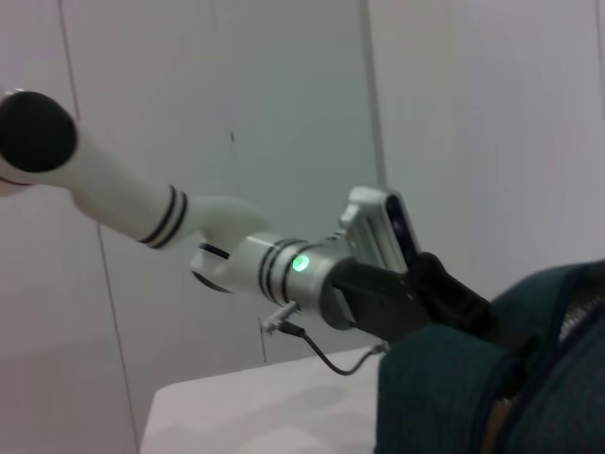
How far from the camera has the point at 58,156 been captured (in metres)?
0.452

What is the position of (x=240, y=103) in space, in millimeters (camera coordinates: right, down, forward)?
(-182, -333, 1523)

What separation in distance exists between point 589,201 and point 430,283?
47.8cm

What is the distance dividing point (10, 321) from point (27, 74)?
2.179 feet

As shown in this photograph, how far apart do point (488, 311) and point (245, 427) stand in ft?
1.231

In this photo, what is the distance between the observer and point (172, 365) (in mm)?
1606

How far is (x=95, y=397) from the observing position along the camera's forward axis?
160.4 cm

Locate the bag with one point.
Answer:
[492, 398]

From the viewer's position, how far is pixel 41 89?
1.531 metres

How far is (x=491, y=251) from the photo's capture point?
3.310 feet

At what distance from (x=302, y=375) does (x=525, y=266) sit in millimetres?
403

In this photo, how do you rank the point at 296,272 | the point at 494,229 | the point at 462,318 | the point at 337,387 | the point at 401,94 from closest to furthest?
the point at 462,318 < the point at 296,272 < the point at 337,387 < the point at 494,229 < the point at 401,94

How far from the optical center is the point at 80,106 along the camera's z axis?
153.5cm

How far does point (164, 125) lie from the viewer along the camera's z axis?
153.4 centimetres

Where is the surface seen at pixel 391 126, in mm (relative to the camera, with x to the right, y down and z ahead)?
(203, -252, 1408)

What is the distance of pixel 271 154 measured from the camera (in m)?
1.539

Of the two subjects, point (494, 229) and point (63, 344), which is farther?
point (63, 344)

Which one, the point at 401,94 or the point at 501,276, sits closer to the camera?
the point at 501,276
